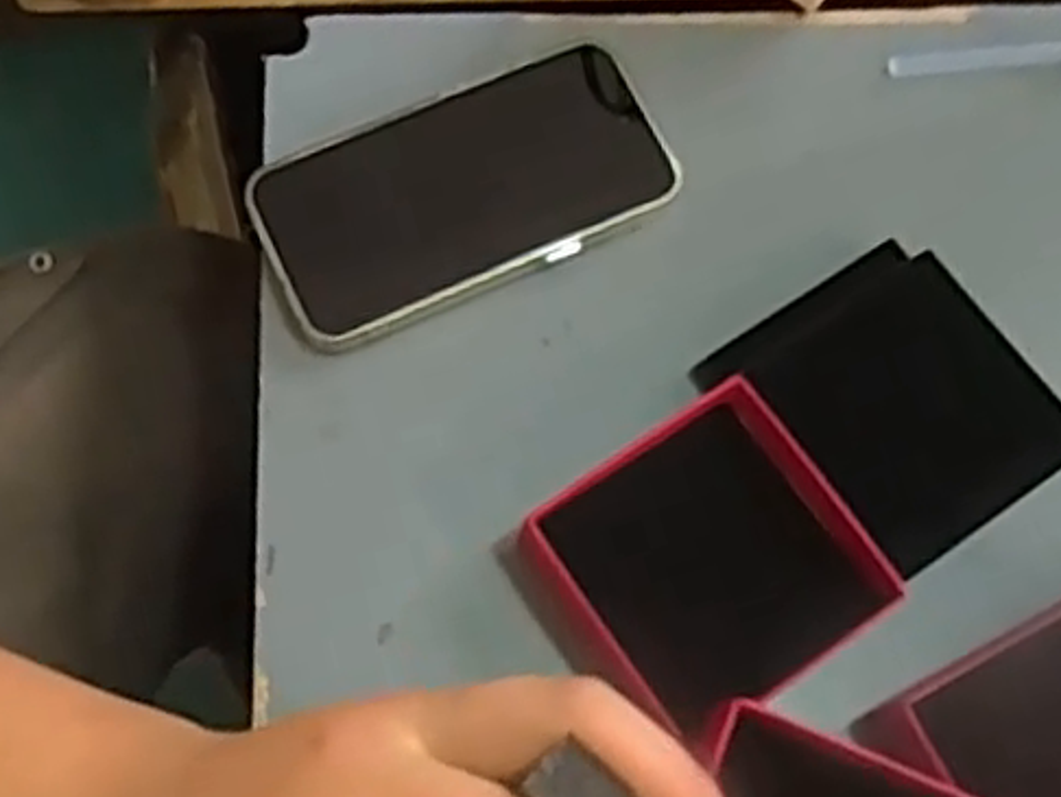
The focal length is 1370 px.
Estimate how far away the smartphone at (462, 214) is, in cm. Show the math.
Edges: (270, 275), (649, 119)
Actual span across the line of sight ≈ 14.8 cm
Apparent span = sqrt((649 - 270)^2 + (275 - 119)^2) = 410 px
Depth = focal length * actual span / apparent span = 1370 * 14.8 / 410 = 49.5 cm
